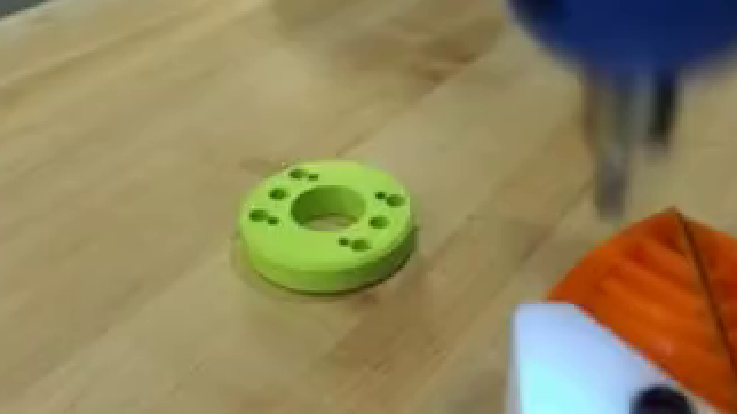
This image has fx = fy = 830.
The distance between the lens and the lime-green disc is 44 centimetres.
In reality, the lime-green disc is 9 centimetres wide.
